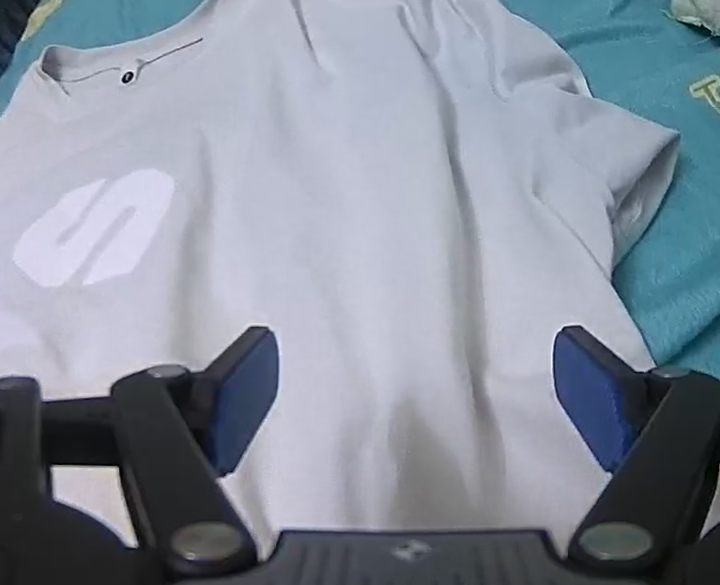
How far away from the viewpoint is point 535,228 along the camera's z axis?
23.5cm

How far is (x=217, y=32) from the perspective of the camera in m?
0.429

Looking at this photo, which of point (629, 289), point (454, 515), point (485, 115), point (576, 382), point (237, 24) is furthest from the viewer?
point (237, 24)

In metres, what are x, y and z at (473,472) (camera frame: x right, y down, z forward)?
(0.033, 0.054, 0.202)

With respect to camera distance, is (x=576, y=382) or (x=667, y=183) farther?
(x=667, y=183)

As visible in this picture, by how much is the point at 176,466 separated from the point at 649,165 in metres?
0.223

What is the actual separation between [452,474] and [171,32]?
0.394m

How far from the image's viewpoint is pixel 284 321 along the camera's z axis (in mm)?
266

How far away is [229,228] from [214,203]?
0.083ft

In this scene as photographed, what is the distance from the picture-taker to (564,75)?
28.9 centimetres

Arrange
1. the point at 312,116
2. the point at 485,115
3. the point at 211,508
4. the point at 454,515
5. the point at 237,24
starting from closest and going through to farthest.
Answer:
1. the point at 211,508
2. the point at 454,515
3. the point at 485,115
4. the point at 312,116
5. the point at 237,24

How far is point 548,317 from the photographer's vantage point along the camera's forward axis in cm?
21.9

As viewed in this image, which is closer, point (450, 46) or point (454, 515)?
point (454, 515)

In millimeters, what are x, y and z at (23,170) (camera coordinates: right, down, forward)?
(-227, -74, 426)

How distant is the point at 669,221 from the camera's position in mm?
251

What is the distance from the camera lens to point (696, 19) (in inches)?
12.33

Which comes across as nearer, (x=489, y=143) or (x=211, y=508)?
(x=211, y=508)

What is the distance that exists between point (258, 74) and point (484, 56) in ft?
0.427

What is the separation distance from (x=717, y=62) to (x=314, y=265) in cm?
21.5

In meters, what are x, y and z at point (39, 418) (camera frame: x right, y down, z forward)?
(-0.042, 0.018, 0.084)

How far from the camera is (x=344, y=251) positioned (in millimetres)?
275

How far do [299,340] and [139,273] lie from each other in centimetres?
10.0

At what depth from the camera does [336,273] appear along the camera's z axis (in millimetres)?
271
